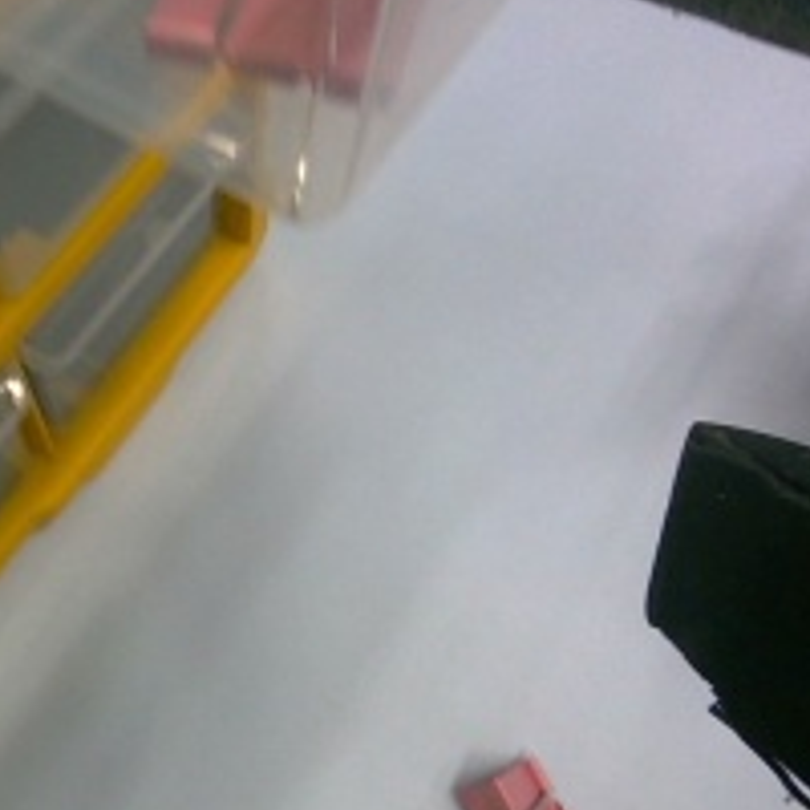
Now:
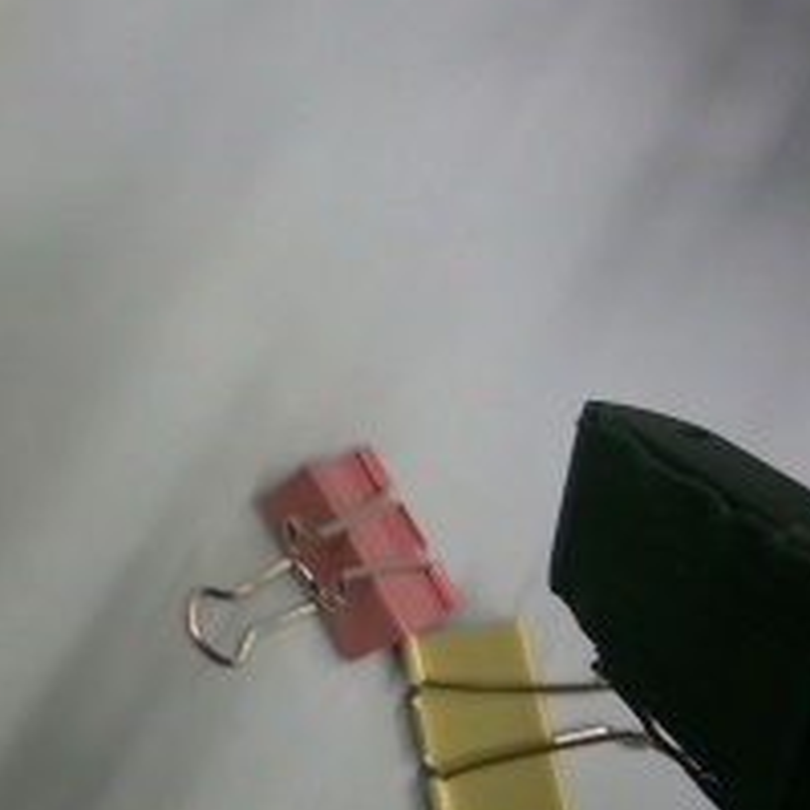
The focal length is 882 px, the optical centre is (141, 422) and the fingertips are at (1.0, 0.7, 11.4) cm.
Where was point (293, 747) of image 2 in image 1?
out of view
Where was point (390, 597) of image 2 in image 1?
out of view
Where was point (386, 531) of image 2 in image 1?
out of view
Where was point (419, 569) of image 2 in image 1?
out of view
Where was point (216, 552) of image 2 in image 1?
out of view
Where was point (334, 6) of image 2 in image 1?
[502, 401]
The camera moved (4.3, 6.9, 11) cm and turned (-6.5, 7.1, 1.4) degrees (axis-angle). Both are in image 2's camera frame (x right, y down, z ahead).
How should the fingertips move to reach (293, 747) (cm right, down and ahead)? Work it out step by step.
In image 1: out of view, so can't triangulate
Estimated depth: about 19.0 cm
Right of the camera = (x - centre x) * depth / focal length = (293 - 141) * 19.0 / 882 = 3.3 cm
Down from the camera = (y - centre y) * depth / focal length = (747 - 422) * 19.0 / 882 = 7.0 cm
Offset = (right, down, depth) - fingertips = (3.3, 7.0, 19.0) - (1.0, 0.7, 11.4) = (2.3, 6.3, 7.6) cm
Between the fingers? no
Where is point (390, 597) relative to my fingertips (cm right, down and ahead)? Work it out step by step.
In image 1: out of view, so can't triangulate
Estimated depth: about 18.0 cm
Right of the camera = (x - centre x) * depth / focal length = (390 - 141) * 18.0 / 882 = 5.1 cm
Down from the camera = (y - centre y) * depth / focal length = (597 - 422) * 18.0 / 882 = 3.6 cm
Offset = (right, down, depth) - fingertips = (5.1, 3.6, 18.0) - (1.0, 0.7, 11.4) = (4.1, 2.9, 6.6) cm
Between the fingers? no
